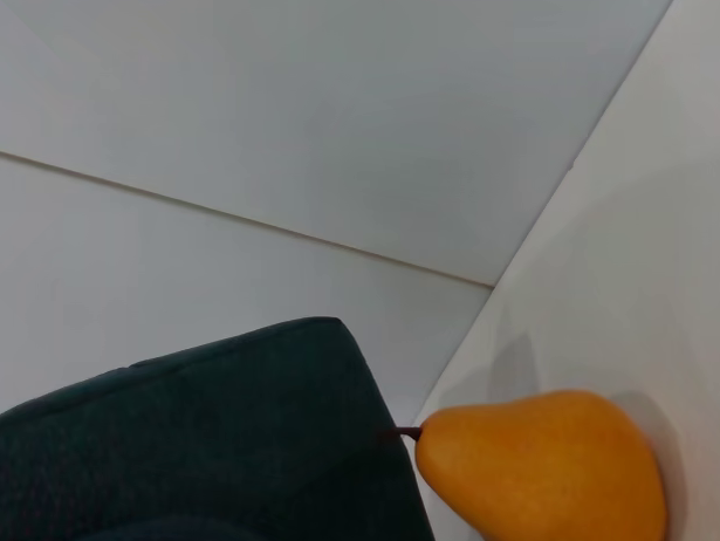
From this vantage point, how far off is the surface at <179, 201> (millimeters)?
About 402 millimeters from the camera.
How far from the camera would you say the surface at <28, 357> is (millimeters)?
Close to 485 millimeters.
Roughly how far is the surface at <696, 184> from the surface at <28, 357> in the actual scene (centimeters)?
Somewhere around 42.1 centimeters.
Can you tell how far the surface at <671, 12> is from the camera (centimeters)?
Around 33.0 centimeters.
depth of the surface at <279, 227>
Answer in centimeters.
I'd say 41.3 centimeters.
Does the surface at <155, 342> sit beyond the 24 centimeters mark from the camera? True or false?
True.
